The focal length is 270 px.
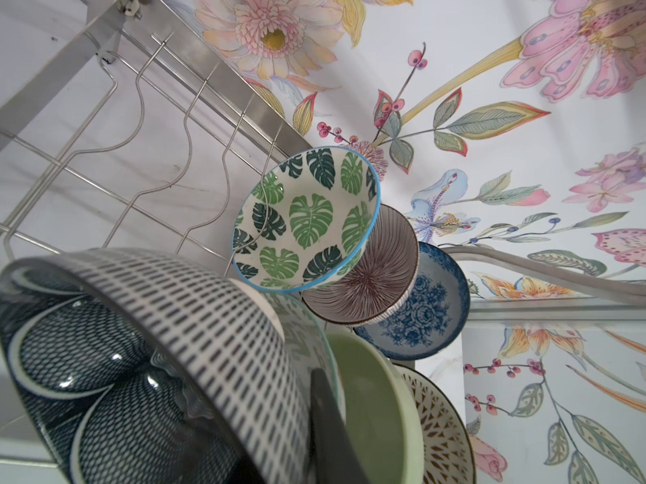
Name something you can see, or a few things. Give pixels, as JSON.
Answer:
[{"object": "dark net-patterned bowl", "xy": [168, 335]}]

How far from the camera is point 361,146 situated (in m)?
0.350

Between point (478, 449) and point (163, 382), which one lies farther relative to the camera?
point (478, 449)

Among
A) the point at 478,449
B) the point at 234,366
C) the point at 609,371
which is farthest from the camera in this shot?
the point at 478,449

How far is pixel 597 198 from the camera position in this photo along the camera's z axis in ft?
1.199

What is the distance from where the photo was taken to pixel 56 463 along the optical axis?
96 mm

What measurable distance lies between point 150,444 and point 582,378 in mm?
670

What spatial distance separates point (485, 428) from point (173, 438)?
646 millimetres

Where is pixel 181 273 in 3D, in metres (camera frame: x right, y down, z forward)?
(-0.037, 0.008, 0.067)

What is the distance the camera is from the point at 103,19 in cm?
15.1

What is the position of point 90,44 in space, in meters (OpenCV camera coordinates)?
(-0.143, -0.114, 0.146)

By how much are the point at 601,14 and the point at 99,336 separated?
372 mm

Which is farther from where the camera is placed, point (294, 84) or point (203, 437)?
point (294, 84)

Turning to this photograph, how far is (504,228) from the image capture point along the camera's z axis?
446 mm

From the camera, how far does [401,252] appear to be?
0.236 m

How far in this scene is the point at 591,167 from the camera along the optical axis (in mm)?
330

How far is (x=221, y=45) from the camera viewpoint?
256 millimetres

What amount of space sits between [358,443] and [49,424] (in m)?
0.148
